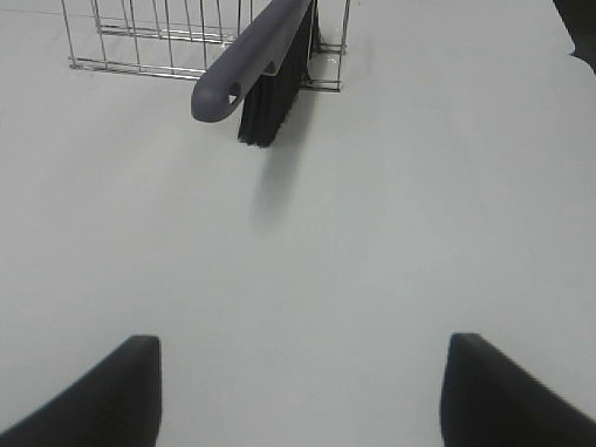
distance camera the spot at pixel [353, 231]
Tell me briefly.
50.2 centimeters, roughly.
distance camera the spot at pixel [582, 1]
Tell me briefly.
262.8 centimeters, roughly.
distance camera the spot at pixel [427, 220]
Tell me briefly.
51.5 centimeters, roughly.
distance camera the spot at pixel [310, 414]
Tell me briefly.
38.6 centimeters, roughly.
